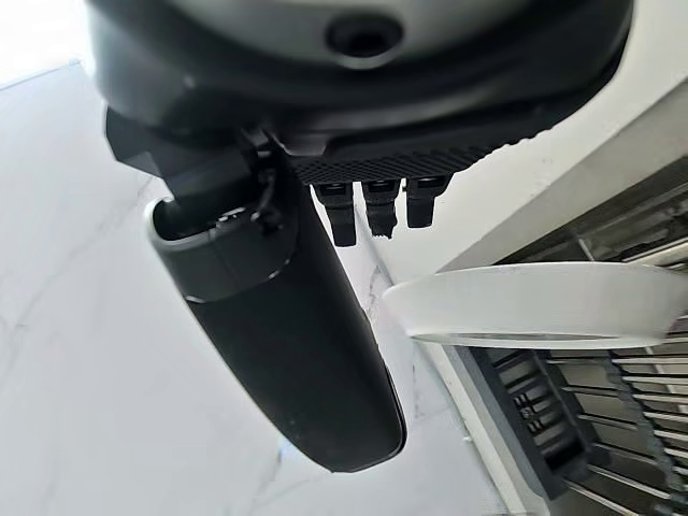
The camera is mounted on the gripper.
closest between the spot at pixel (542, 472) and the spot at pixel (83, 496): the spot at pixel (542, 472)
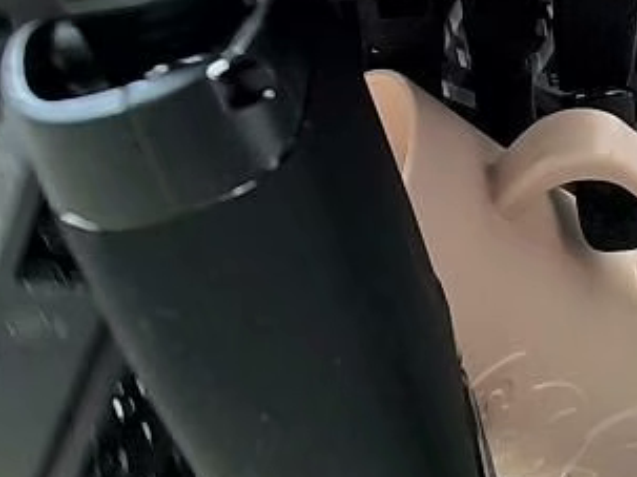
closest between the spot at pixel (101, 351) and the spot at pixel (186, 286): the spot at pixel (186, 286)
